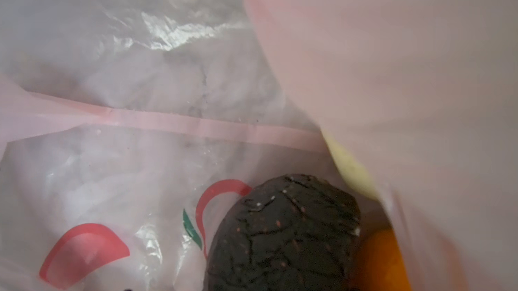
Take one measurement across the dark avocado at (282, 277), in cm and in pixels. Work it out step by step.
Actual size ≈ 5.0 cm
Endpoints: (207, 267), (347, 287)
Size in the image = √((347 − 207)² + (287 − 267)²) = 141 px
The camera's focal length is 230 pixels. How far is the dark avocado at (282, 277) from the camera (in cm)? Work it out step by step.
Depth = focal length × actual size / size in the image = 230 × 5.0 / 141 = 8.2 cm
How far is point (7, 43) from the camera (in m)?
0.142
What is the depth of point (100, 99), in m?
0.136
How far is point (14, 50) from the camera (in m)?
0.142
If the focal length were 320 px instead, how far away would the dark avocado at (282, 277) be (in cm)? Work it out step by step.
Depth = focal length × actual size / size in the image = 320 × 5.0 / 141 = 11.3 cm
